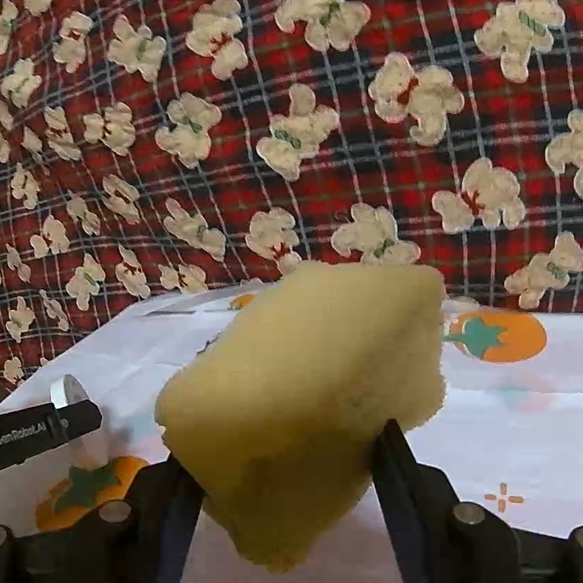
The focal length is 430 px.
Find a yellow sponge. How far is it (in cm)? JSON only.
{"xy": [274, 419], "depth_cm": 9.1}
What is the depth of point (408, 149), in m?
0.312
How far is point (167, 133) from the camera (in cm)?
38.0
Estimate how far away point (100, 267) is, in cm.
56.9
